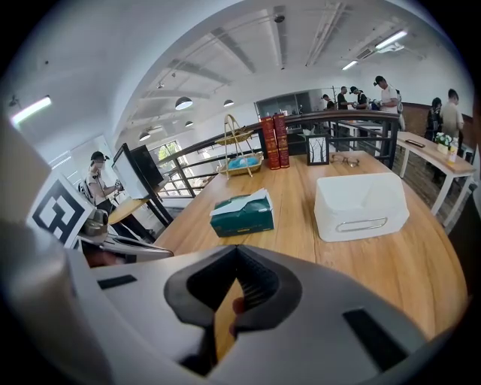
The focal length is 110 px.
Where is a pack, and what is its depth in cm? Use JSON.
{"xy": [242, 213], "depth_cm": 26.7}
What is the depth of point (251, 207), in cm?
26.7
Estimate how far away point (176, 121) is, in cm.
473.3
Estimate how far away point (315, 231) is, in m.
0.24
